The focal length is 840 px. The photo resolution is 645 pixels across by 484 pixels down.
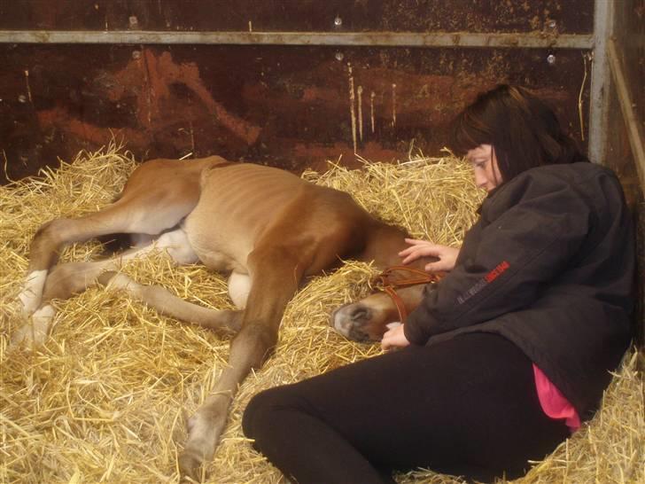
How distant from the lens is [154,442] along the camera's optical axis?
298 cm

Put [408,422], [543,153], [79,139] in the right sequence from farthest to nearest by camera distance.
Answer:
[79,139]
[543,153]
[408,422]

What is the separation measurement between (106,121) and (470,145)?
9.22 ft

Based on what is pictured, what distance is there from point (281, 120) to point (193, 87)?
0.55m

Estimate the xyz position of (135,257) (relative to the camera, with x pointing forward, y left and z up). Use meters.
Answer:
(4.54, 1.02, -0.08)

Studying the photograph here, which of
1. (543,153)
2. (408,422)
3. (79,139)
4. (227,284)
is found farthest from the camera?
(79,139)

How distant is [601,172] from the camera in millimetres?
2752

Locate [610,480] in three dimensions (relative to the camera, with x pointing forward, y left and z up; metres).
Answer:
(2.60, -0.89, -0.74)

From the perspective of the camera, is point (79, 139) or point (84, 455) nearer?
point (84, 455)

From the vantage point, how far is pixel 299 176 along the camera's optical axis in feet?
16.3

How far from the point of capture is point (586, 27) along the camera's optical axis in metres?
4.50

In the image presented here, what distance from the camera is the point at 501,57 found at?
463cm

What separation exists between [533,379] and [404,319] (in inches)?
35.1

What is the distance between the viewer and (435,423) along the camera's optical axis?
2.49m

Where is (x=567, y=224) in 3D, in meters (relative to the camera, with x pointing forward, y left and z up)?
(2.54, -0.74, 0.05)

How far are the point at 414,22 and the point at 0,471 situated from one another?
3168 millimetres

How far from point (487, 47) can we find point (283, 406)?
2.77m

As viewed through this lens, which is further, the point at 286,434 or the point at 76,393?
the point at 76,393

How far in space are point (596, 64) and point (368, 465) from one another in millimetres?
2993

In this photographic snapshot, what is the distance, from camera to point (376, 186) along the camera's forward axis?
15.7ft

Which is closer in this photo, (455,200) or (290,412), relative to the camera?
(290,412)

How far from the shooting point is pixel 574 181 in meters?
2.68

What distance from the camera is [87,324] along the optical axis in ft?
12.4
